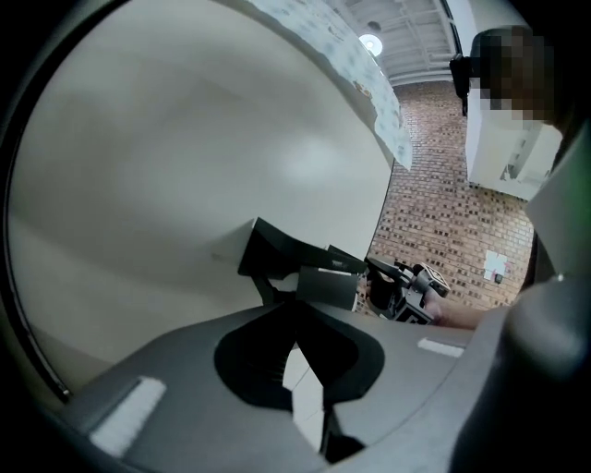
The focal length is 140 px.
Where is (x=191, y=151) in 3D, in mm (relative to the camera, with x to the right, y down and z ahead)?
(-125, -100, 129)

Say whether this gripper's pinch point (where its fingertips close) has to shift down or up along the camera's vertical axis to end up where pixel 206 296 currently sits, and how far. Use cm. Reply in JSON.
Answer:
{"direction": "down", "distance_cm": 3.4}

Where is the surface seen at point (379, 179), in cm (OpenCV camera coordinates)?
(26.9, -18.0, 39.6)

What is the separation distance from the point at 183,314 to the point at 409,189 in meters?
2.801

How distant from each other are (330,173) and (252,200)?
0.551ft

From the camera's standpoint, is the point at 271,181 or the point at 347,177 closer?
the point at 271,181

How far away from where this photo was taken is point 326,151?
247 mm

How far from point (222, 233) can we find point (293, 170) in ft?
0.476

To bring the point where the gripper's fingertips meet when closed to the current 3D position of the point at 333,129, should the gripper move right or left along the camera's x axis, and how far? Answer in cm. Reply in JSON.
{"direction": "right", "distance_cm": 7.1}

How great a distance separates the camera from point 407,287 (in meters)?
0.215

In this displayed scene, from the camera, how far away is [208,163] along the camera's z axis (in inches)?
5.68

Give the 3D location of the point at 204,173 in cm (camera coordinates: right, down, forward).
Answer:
(-11.2, -7.6, 14.4)

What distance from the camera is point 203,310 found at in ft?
0.555

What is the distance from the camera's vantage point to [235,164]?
0.163 meters

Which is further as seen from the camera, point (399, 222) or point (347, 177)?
point (399, 222)

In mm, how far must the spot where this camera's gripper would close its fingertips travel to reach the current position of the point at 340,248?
246

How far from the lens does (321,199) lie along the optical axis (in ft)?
0.864

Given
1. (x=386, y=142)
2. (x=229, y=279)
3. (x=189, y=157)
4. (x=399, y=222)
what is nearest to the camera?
(x=189, y=157)

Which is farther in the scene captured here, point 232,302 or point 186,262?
point 232,302

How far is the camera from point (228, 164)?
0.159m

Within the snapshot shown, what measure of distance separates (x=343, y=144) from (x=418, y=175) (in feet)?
8.681

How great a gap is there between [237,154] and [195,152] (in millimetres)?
54

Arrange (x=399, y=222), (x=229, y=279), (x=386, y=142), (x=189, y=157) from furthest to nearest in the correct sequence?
(x=399, y=222)
(x=386, y=142)
(x=229, y=279)
(x=189, y=157)

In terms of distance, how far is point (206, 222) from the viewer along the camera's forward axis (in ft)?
0.515

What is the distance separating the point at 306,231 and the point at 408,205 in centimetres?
239.1

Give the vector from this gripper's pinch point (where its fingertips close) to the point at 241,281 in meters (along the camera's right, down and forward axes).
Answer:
(-0.092, 0.017, 0.089)

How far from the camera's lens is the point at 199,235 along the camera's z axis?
15.4cm
